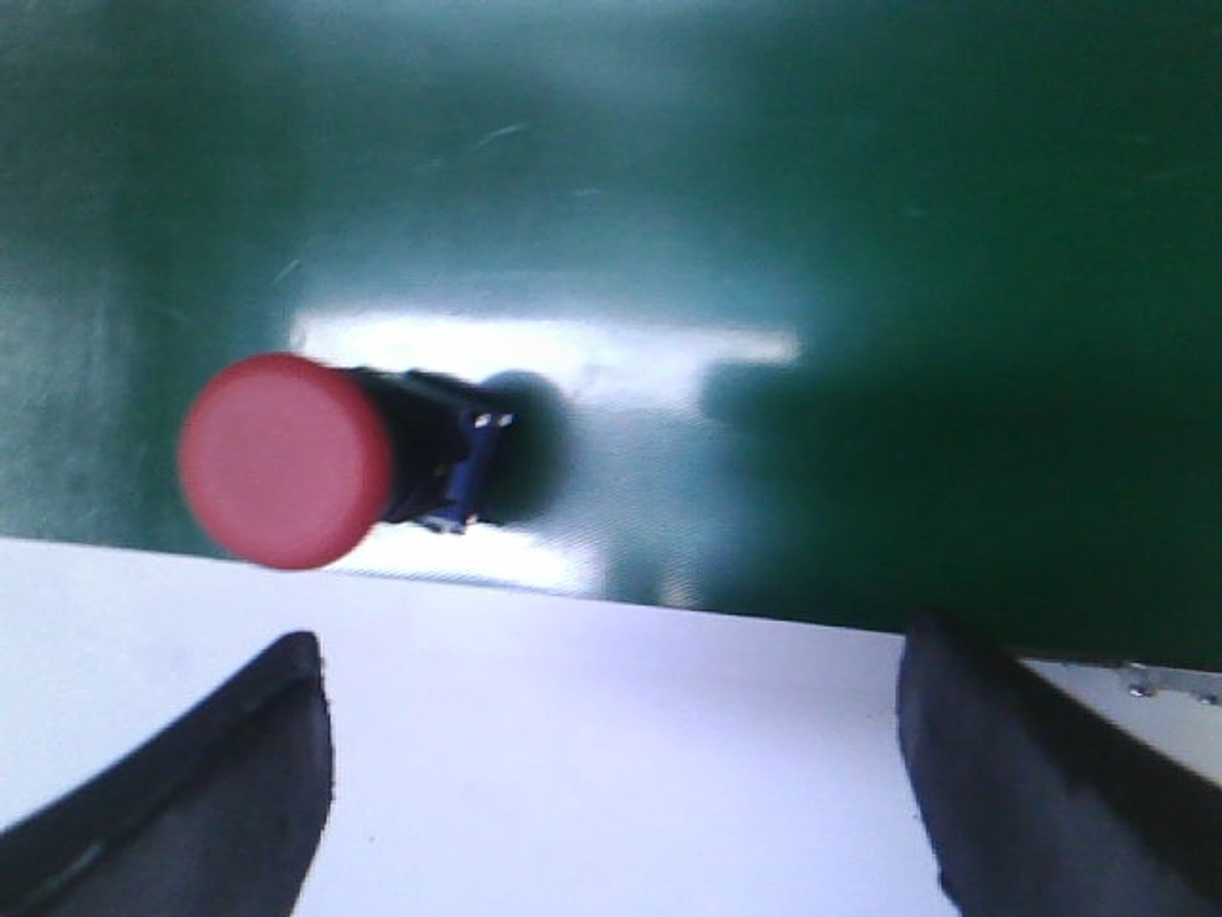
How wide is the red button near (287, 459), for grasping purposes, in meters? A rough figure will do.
I'd say 0.03 meters.
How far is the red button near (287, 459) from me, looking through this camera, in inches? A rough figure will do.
Estimated at 5 inches.
